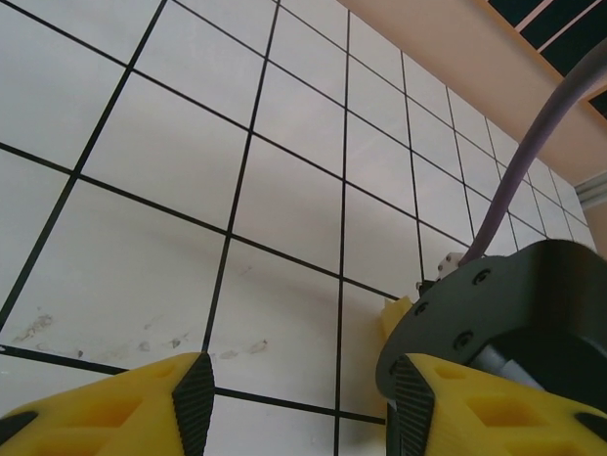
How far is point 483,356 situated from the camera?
0.10m

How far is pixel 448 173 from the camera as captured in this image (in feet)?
1.62

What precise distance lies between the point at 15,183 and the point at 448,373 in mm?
227

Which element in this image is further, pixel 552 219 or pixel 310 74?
pixel 552 219

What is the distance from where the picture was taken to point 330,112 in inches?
15.67

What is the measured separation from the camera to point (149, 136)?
0.858 feet

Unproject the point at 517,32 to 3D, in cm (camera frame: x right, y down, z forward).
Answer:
(30.9, -28.1, 55.7)

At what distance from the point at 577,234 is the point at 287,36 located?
610 millimetres

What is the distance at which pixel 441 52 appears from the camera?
1.930ft

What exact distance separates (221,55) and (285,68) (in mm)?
73

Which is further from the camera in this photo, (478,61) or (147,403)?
(478,61)

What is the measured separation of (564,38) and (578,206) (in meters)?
0.34

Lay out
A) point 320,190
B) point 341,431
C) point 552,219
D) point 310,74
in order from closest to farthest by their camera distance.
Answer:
point 341,431
point 320,190
point 310,74
point 552,219

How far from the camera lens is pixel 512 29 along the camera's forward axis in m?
0.55

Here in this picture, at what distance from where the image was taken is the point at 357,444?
0.840 feet

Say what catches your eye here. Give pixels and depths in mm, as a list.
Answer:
- wall (477,52): 583 mm

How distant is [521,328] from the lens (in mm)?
93

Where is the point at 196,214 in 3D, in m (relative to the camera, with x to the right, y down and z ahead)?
(-0.071, -0.009, 0.258)
